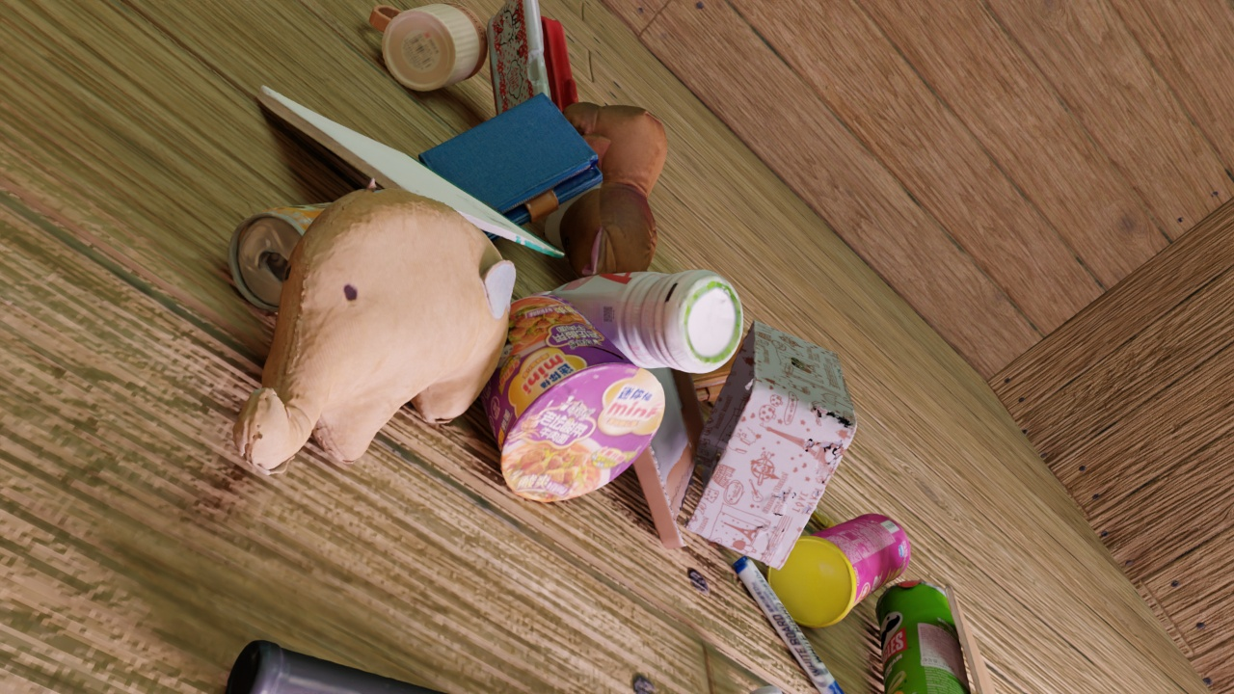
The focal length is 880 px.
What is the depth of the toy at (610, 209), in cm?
86.4
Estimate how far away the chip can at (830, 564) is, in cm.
78.5
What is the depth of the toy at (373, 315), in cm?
44.9
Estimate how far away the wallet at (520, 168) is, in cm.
78.0
